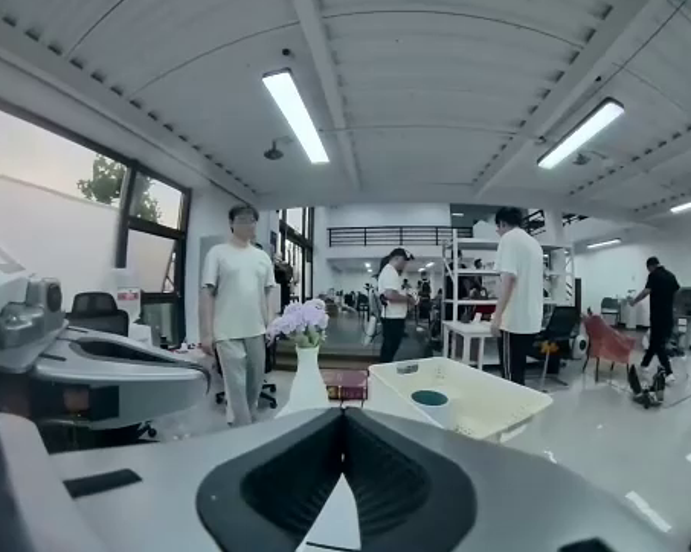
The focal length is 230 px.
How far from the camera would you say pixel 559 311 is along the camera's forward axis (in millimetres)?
2099

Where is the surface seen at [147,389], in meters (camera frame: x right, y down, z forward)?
(-0.106, 0.058, 0.091)

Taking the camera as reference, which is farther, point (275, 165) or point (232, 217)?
point (275, 165)

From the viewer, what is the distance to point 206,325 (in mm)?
1395

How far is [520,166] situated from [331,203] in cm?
287.9

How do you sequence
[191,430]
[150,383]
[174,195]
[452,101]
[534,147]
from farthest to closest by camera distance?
1. [174,195]
2. [534,147]
3. [452,101]
4. [191,430]
5. [150,383]

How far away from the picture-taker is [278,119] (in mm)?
2113

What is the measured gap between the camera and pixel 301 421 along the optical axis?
0.084 m

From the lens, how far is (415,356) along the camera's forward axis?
3372mm

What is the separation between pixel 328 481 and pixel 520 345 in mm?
1724

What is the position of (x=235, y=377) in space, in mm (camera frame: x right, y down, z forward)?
(-752, 677, 1389)

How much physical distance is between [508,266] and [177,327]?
363.7 centimetres

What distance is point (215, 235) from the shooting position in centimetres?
271.1

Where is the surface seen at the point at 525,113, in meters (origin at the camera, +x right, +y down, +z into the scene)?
(1.728, -1.635, 1.670)

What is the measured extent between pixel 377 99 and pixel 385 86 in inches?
7.14

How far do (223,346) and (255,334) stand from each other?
9.04 inches

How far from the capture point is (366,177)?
3402 millimetres

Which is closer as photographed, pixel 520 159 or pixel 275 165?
pixel 520 159

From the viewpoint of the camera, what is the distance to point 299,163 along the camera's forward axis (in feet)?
10.011

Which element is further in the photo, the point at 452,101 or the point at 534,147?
the point at 534,147

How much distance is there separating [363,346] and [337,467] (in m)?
3.625

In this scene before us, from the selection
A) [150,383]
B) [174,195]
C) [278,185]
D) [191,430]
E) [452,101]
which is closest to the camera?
[150,383]

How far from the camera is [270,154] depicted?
7.029 feet
